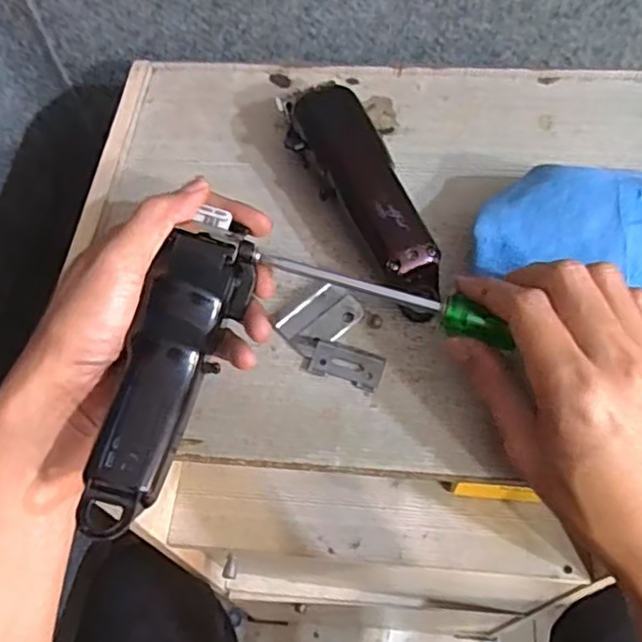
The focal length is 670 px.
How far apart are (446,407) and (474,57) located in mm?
297

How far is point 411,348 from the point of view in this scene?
38.4 centimetres

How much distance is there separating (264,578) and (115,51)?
0.634 metres

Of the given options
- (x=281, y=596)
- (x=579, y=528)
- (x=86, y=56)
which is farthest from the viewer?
(x=281, y=596)

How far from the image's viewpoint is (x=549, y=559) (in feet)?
1.897

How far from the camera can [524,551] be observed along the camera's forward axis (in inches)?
23.04

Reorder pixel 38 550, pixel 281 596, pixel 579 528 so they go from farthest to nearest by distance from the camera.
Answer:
pixel 281 596 > pixel 38 550 > pixel 579 528

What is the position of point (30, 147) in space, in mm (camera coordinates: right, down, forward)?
(-271, -161, 624)

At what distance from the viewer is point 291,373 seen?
382 millimetres

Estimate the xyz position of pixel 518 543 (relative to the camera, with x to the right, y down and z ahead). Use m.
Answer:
(0.174, 0.196, 0.590)

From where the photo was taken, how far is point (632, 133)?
45.0cm

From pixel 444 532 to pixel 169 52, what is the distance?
1.545 feet

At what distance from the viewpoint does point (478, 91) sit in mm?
474

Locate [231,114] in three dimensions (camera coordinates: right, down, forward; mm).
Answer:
(-64, -149, 482)

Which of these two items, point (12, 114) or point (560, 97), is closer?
point (560, 97)

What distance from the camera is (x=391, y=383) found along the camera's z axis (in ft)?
1.233

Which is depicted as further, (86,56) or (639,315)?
(86,56)

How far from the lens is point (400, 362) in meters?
0.381

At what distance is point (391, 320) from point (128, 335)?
15.0cm

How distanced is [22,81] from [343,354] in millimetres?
417

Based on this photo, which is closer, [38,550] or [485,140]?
[38,550]

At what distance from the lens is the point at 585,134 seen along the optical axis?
453 millimetres

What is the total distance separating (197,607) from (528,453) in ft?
1.657
